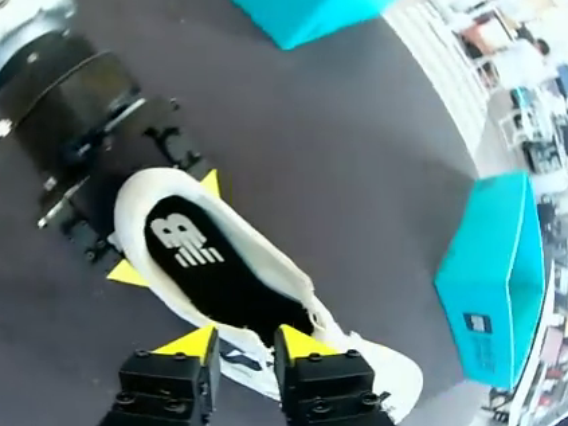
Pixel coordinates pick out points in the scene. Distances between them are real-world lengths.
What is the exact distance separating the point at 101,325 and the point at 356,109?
40.3 centimetres

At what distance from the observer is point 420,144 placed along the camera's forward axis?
0.44 m

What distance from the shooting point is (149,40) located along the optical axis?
0.816 ft

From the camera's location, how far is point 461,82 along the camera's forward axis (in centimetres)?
226.1

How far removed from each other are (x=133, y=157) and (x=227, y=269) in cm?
11.2

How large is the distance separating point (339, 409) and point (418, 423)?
1.837 feet

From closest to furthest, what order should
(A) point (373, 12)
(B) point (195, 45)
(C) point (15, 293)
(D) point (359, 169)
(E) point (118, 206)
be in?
1. (E) point (118, 206)
2. (C) point (15, 293)
3. (B) point (195, 45)
4. (D) point (359, 169)
5. (A) point (373, 12)

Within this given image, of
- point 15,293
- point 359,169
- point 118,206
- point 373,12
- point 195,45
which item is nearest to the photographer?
point 118,206

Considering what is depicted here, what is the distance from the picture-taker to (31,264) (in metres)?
0.18

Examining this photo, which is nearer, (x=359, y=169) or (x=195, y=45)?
(x=195, y=45)

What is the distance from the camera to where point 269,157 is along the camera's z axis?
0.981 ft

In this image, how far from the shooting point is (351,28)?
404 millimetres

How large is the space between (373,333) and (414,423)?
289 mm

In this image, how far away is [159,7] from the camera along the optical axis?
0.26 m

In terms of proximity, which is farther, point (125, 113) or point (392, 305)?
point (392, 305)

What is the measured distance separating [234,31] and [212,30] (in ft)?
0.09

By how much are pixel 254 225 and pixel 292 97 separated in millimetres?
163

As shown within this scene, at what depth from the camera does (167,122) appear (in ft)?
0.61

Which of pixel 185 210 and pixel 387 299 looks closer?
pixel 185 210

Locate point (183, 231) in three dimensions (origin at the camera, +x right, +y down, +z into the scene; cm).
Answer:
(-7.8, 1.5, 21.1)

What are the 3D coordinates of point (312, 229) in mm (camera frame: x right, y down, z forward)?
(32, 18, 314)

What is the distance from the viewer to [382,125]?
1.292ft

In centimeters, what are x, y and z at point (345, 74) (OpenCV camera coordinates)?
(9.5, -20.2, 37.4)
